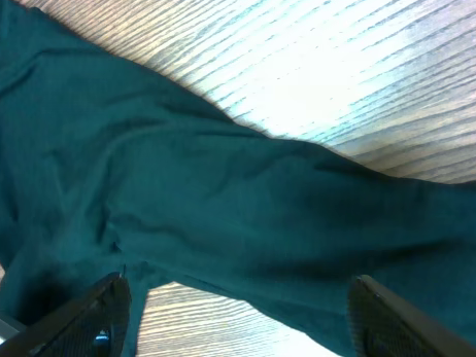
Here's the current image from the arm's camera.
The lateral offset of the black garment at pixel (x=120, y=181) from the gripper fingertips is 101 millimeters left.
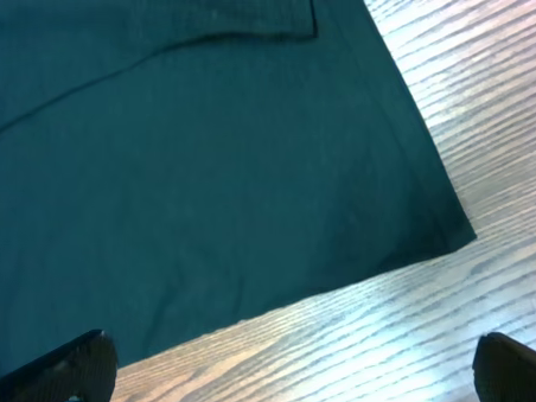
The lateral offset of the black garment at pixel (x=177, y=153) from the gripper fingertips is 90 millimeters left.
